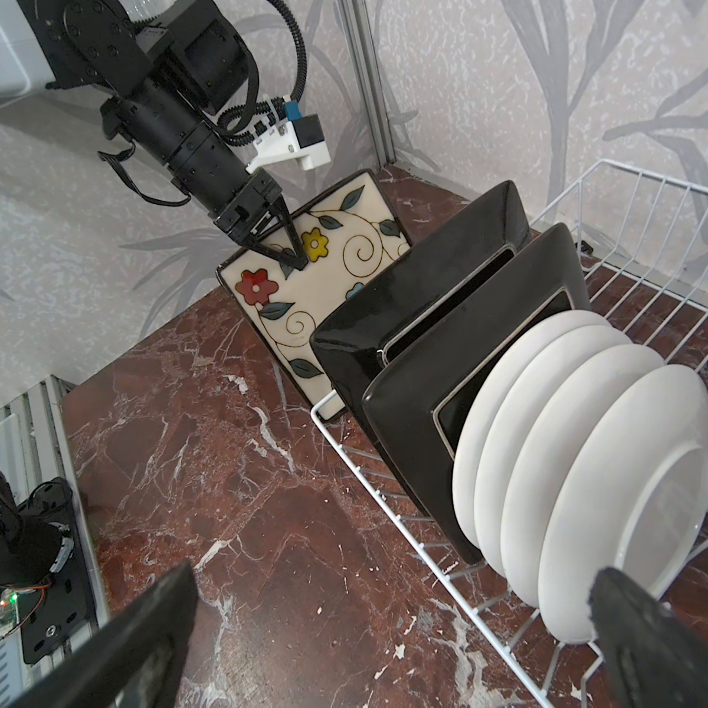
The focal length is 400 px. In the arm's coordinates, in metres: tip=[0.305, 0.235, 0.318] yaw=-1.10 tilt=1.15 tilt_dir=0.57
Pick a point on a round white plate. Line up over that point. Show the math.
Round white plate: pixel (616, 367)
Where the gripper would land: (465, 665)
Gap right in the image ≈ 0.127 m
Gap up in the image ≈ 0.137 m
Image right, in the arm's axes = (cos(yaw), sin(yaw)) = (cos(-1.10), sin(-1.10)) = (0.454, -0.891)
Image up, in the arm's axes = (-sin(yaw), cos(yaw)) = (0.891, 0.454)
Move = gap right * image right + gap up * image up = 0.127 * (0.454, -0.891) + 0.137 * (0.891, 0.454) = (0.180, -0.051) m
New position = tip + move = (0.305, 0.235) + (0.180, -0.051) = (0.485, 0.184) m
Distance to move = sqrt(0.180^2 + (-0.051)^2) = 0.187 m
Lined up before the move (within 0.02 m)? 0.187 >= 0.02, so no
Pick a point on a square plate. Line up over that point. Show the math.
Square plate: pixel (420, 396)
Where the gripper would land: (465, 665)
Gap right in the image ≈ -0.001 m
Gap up in the image ≈ 0.122 m
Image right, in the arm's axes = (cos(yaw), sin(yaw)) = (cos(-1.10), sin(-1.10)) = (0.454, -0.891)
Image up, in the arm's axes = (-sin(yaw), cos(yaw)) = (0.891, 0.454)
Move = gap right * image right + gap up * image up = -0.001 * (0.454, -0.891) + 0.122 * (0.891, 0.454) = (0.108, 0.056) m
New position = tip + move = (0.305, 0.235) + (0.108, 0.056) = (0.413, 0.291) m
Distance to move = sqrt(0.108^2 + 0.056^2) = 0.122 m
Lined up before the move (within 0.02 m)? 0.122 >= 0.02, so no
